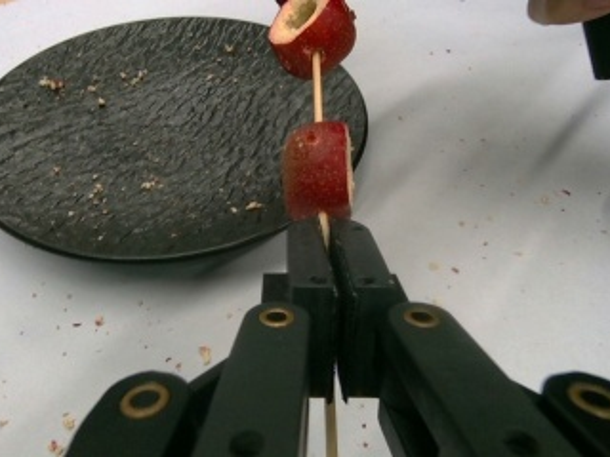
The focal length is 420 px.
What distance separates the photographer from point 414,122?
264mm

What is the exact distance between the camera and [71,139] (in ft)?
0.698

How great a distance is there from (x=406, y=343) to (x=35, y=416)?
14.3 centimetres

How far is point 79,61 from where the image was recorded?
25.0cm

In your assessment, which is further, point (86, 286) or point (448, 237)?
point (448, 237)

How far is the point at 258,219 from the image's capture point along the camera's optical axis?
179mm

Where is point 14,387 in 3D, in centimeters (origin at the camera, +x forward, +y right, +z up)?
(14.5, -10.7, -5.9)

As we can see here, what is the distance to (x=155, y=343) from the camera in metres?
0.160

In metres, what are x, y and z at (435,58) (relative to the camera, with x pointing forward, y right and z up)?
(0.316, 0.098, 0.129)

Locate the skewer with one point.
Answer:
(317, 90)

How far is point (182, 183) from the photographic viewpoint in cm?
20.2

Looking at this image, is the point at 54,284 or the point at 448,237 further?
the point at 448,237

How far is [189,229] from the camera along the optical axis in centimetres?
17.5

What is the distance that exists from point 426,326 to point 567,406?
2.1cm

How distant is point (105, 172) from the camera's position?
0.202 metres

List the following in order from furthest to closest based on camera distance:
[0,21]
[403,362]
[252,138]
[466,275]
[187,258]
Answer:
[0,21]
[252,138]
[466,275]
[187,258]
[403,362]

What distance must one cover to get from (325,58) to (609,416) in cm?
12.1

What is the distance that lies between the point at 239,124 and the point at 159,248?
0.101m
